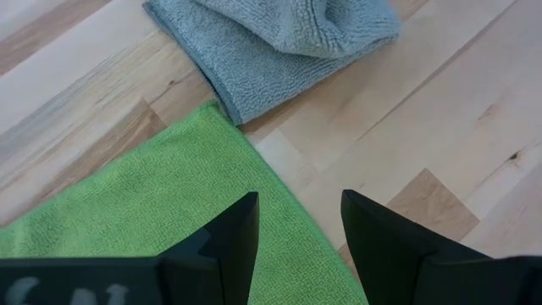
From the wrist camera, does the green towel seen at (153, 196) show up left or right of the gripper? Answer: left
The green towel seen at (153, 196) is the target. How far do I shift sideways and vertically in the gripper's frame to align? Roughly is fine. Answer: left 0.09 metres and down 0.03 metres
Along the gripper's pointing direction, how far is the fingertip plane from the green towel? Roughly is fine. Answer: around 0.07 metres
